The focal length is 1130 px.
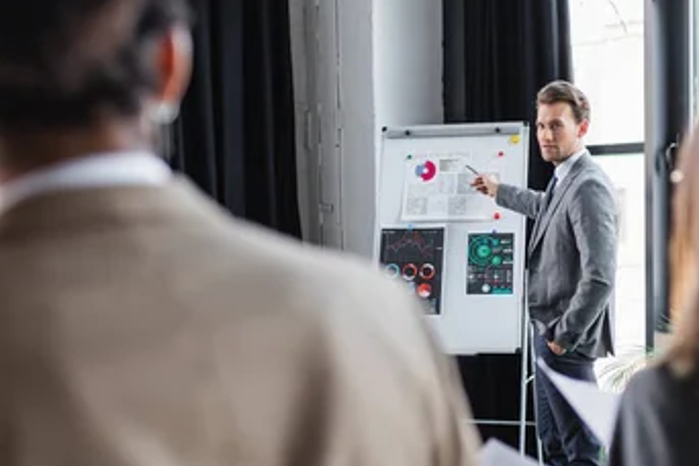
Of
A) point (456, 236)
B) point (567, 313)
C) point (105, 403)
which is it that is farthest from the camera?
point (456, 236)

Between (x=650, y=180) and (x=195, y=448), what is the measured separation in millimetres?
3814

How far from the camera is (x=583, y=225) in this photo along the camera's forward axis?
3695 millimetres

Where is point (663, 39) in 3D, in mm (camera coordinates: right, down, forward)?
(1198, -740, 4255)

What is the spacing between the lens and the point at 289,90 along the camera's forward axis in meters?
5.07

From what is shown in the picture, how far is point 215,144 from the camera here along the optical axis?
4894mm

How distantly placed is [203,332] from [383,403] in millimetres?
123

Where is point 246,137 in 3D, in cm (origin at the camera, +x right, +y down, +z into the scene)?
(-45, -41, 500)

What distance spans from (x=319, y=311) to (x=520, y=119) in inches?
158

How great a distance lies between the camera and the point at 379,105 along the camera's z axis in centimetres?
483

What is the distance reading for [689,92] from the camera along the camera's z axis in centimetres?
422

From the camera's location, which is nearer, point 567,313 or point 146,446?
point 146,446

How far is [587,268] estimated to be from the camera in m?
3.66

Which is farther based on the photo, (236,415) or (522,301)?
(522,301)

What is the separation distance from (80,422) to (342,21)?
4501 millimetres

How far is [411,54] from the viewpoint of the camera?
16.2ft

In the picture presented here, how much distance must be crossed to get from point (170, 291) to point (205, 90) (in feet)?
13.9

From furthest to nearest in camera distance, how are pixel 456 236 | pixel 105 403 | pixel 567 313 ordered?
pixel 456 236, pixel 567 313, pixel 105 403

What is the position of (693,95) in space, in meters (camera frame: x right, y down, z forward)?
(1.31, -0.53, 4.21)

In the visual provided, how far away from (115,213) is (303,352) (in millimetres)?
136

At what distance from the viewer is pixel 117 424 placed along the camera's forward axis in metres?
0.62

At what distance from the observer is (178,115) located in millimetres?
4820

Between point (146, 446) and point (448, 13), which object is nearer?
point (146, 446)
